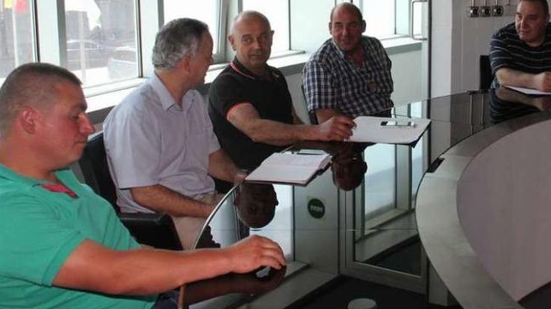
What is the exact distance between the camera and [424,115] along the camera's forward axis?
3.28 m

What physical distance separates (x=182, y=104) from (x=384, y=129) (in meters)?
0.76

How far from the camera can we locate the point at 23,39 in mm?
4414

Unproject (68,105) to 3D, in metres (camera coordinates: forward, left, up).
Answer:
(1.67, 0.44, 0.10)

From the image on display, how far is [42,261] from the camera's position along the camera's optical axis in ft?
4.84

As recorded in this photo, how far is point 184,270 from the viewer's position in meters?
1.53

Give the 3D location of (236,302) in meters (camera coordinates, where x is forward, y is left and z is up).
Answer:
(1.42, 0.07, -0.26)

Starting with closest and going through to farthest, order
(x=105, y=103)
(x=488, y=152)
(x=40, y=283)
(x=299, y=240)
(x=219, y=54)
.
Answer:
(x=40, y=283)
(x=299, y=240)
(x=488, y=152)
(x=105, y=103)
(x=219, y=54)

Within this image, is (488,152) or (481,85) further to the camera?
(481,85)

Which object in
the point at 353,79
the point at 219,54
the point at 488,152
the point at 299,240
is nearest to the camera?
the point at 299,240

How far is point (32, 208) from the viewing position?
4.99 feet

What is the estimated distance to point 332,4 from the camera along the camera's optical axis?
683 centimetres

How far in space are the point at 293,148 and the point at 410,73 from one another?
549 centimetres

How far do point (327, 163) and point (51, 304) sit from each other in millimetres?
1120

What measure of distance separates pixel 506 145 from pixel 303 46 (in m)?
4.53

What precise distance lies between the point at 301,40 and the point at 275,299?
571cm

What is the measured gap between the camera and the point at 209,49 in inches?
110

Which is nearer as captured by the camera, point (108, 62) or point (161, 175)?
point (161, 175)

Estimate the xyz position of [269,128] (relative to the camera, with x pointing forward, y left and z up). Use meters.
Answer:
(3.08, 0.02, 0.10)

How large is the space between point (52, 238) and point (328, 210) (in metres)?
0.77

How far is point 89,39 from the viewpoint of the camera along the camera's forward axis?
4868 mm

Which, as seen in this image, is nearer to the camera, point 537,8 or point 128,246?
point 128,246

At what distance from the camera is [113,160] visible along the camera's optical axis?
8.50 feet
